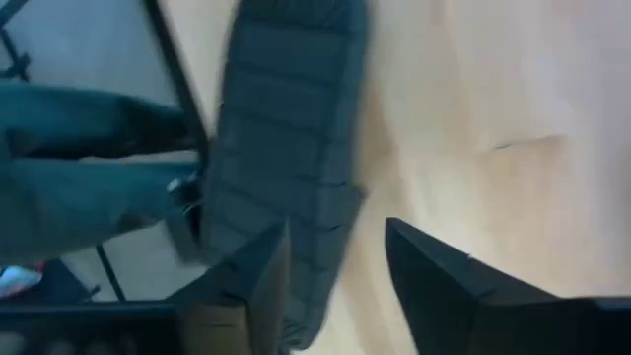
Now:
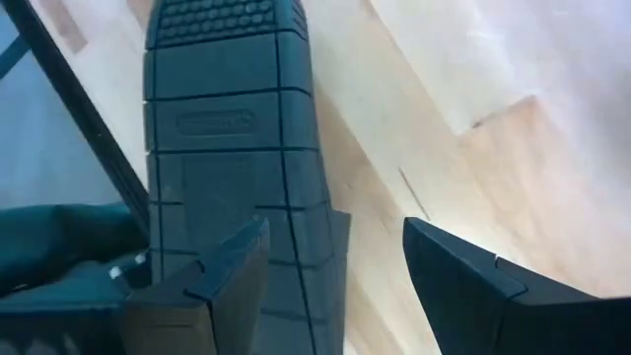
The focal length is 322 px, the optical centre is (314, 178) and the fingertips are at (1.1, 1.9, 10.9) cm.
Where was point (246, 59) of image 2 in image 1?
[316, 50]
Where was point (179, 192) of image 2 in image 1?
[237, 144]
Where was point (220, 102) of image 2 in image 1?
[283, 82]
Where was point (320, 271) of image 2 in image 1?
[332, 233]
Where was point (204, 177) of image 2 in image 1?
[258, 135]
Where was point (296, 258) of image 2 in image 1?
[314, 218]
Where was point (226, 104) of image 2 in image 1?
[289, 82]
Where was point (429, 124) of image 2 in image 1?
[458, 135]
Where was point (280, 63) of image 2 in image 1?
[339, 63]
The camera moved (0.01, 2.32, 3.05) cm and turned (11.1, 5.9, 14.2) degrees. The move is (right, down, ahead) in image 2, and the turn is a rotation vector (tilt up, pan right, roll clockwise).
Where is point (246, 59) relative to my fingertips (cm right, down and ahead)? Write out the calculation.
In image 1: (316, 50)
Lens distortion: small
Corrected for the turn = (316, 50) rotated by (-11.1, -5.9, -14.2) degrees = (261, 124)
Shift in y = 124 − 59 = 65 px
Pixels from centre = 124 − 178 = -54 px
Depth = (focal length × move down − pixels from centre × move ahead) ÷ shift = (322 × 2.32 − (-54) × 3.05) ÷ 65 = (747.04 − (-164.7)) ÷ 65 = 911.74 ÷ 65 = 14.0 cm
Right of the camera = (x − centre x) × depth ÷ focal length = (246 − 314) × 14.0 ÷ 322 = -3.0 cm
Down from the camera = (y − centre y) × depth ÷ focal length = (59 − 178) × 14.0 ÷ 322 = -5.2 cm
Offset = (right, down, depth) − fingertips = (-3.0, -5.2, 14.0) − (1.1, 1.9, 10.9) = (-4.1, -7.1, 3.1) cm
Between the fingers? no
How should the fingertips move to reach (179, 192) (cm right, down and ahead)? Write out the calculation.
In image 1: (237, 144)
Lens distortion: small
Corrected for the turn = (237, 144) rotated by (-11.1, -5.9, -14.2) degrees = (202, 231)
Shift in y = 231 − 192 = 39 px
Pixels from centre = 231 − 178 = 53 px
Depth = (focal length × move down − pixels from centre × move ahead) ÷ shift = (322 × 2.32 − 53 × 3.05) ÷ 39 = (747.04 − 161.65) ÷ 39 = 585.39 ÷ 39 = 15.0 cm
Right of the camera = (x − centre x) × depth ÷ focal length = (179 − 314) × 15.0 ÷ 322 = -6.3 cm
Down from the camera = (y − centre y) × depth ÷ focal length = (192 − 178) × 15.0 ÷ 322 = 0.7 cm
Offset = (right, down, depth) − fingertips = (-6.3, 0.7, 15.0) − (1.1, 1.9, 10.9) = (-7.4, -1.2, 4.1) cm
Between the fingers? no
